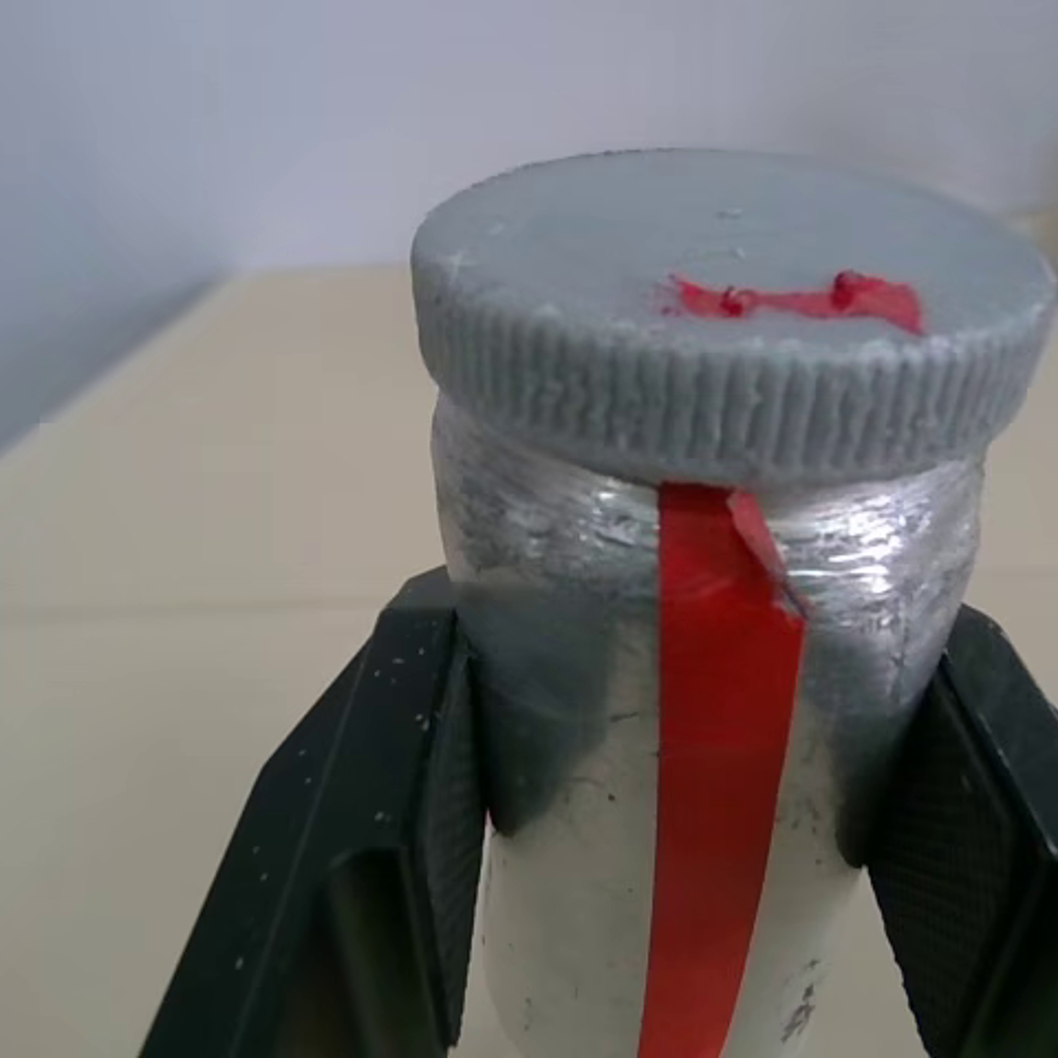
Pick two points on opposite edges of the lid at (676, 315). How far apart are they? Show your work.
Physical span ~ 4.4 cm
Endpoints: (417, 305), (1045, 331)
Span in the image = sqrt((1045 - 417)**2 + (331 - 305)**2) = 629 px
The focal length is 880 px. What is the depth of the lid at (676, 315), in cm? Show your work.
Distance = focal length * physical span / span in the image = 880 * 4.4 / 629 = 6.2 cm
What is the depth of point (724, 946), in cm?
7.6
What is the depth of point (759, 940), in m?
0.077
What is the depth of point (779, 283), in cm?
6.1
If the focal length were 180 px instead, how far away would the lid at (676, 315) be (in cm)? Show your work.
Distance = focal length * physical span / span in the image = 180 * 4.4 / 629 = 1.3 cm
